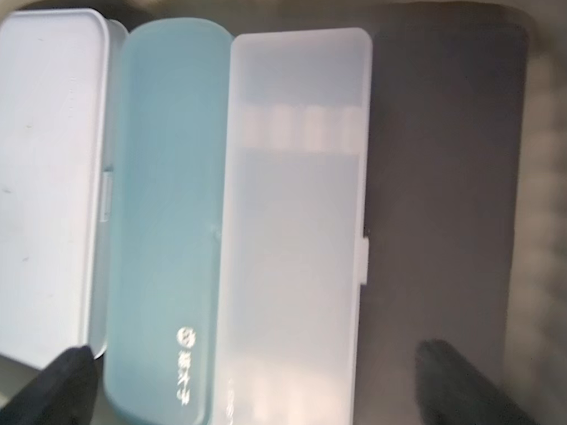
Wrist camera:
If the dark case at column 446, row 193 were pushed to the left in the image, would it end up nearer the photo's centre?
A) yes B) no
A

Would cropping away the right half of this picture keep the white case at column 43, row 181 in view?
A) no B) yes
B

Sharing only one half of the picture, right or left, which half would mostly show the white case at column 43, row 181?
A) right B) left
B

